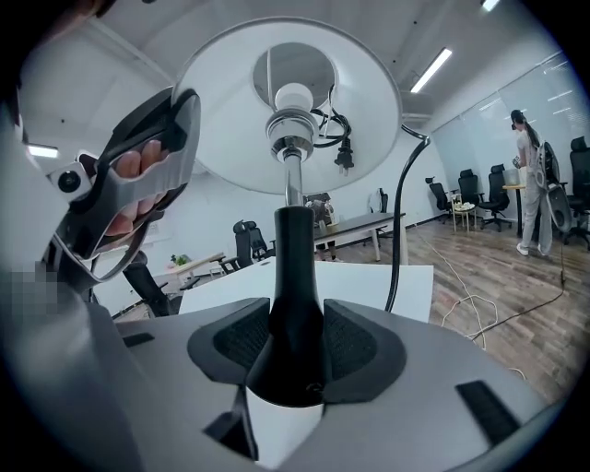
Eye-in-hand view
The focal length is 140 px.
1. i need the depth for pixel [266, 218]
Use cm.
The camera sees pixel [266, 218] at a depth of 338.7 cm.
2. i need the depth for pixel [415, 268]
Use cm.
In this image, the depth of pixel [415, 268] is roughly 32.9 cm.
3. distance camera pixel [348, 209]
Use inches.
Relative to the camera, pixel [348, 209] sits at a depth of 125.3 in.
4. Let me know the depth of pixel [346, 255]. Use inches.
Measured from the camera, pixel [346, 255] is 107.9 in away.
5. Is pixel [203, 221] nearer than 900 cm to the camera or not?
yes
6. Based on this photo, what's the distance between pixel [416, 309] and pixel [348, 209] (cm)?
Pixel [348, 209] lies at a distance from pixel [416, 309] of about 321.1 cm.
